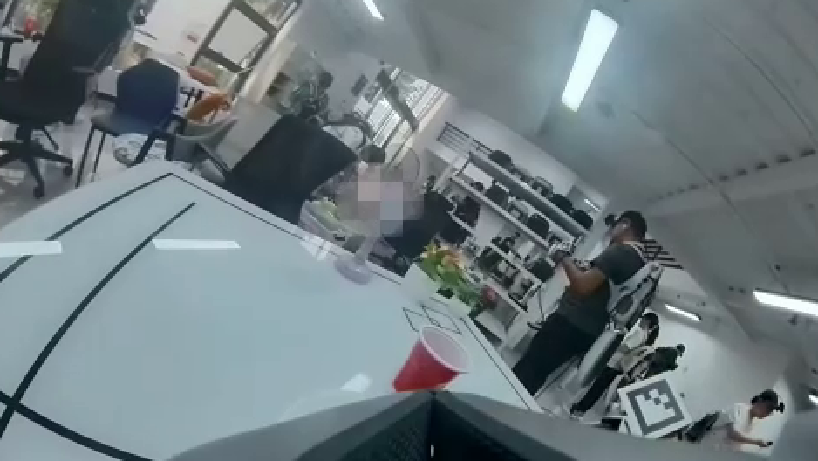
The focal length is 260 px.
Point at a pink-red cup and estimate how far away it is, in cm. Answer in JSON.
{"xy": [429, 360], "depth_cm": 26.8}
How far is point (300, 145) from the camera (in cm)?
94.2
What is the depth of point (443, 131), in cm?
393.0
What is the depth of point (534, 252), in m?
3.278
